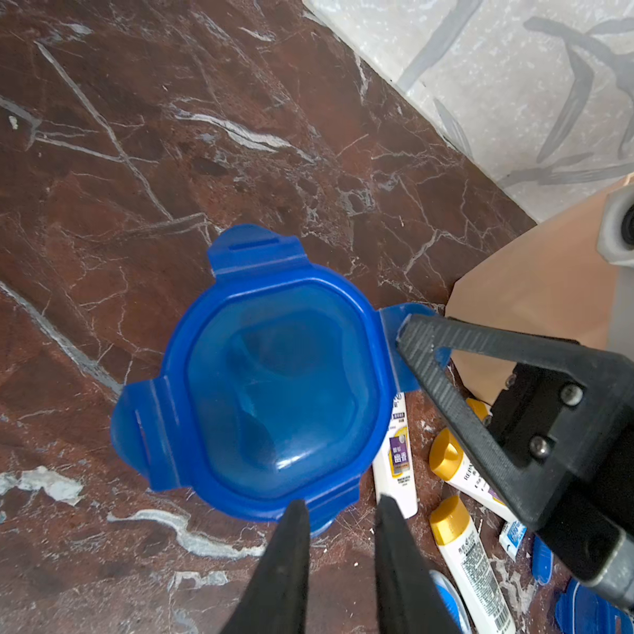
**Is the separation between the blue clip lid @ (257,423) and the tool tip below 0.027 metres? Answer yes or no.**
No.

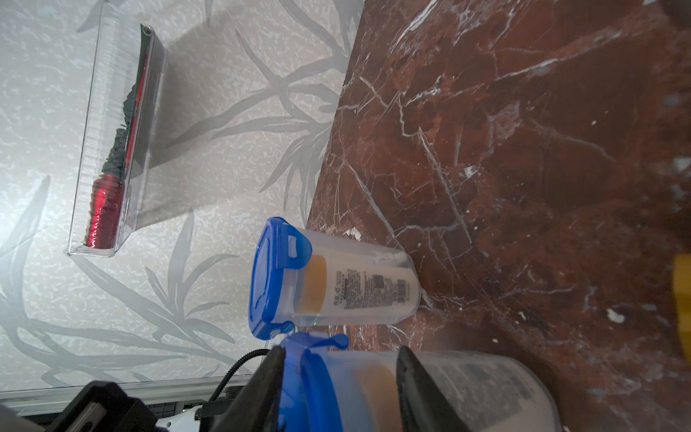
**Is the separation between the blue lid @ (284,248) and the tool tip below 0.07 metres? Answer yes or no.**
No.

